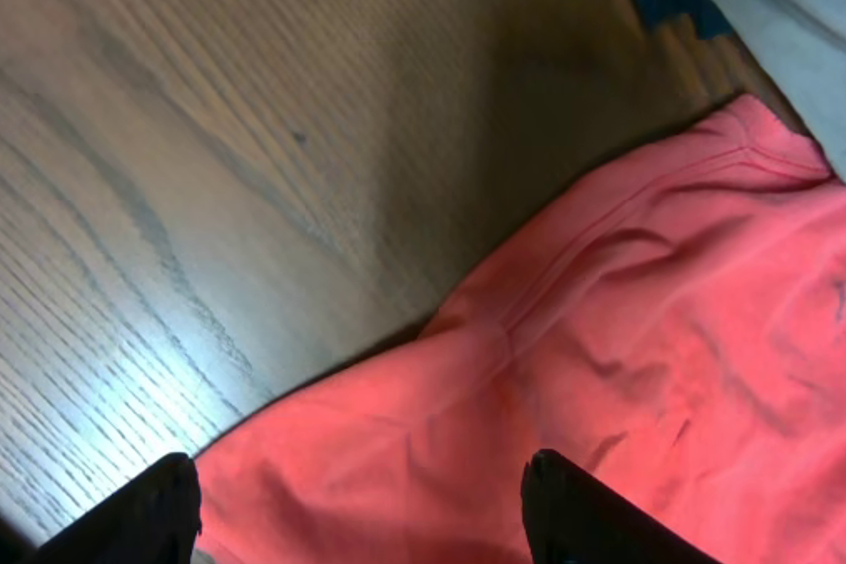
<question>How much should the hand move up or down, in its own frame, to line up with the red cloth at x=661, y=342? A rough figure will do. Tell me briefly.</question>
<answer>It's 7 cm down.</answer>
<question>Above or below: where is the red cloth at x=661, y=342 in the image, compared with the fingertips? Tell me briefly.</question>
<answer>In the image, the red cloth at x=661, y=342 is above the fingertips.</answer>
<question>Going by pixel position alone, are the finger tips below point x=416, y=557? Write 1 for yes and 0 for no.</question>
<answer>0.</answer>
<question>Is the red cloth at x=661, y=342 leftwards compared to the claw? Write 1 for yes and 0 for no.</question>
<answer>0</answer>
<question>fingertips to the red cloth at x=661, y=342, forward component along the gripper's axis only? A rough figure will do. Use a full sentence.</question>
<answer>The forward offset of the red cloth at x=661, y=342 from the gripper's fingertips along the gripper's axis is 16 cm.</answer>
